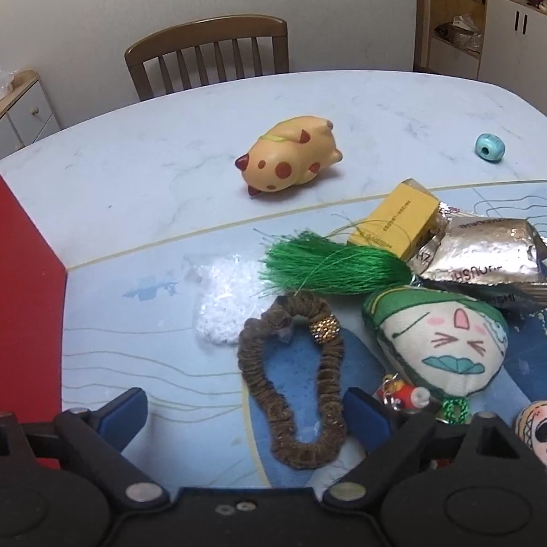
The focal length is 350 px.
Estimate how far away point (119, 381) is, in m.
0.178
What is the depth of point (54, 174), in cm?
32.3
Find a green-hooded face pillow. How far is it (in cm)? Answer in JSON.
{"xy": [446, 342], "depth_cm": 12.2}
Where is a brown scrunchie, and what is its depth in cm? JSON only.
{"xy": [299, 454], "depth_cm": 14.2}
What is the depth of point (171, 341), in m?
0.188
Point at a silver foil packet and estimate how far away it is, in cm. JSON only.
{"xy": [490, 260], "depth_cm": 14.9}
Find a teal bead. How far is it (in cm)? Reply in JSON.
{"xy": [490, 147], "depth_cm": 23.9}
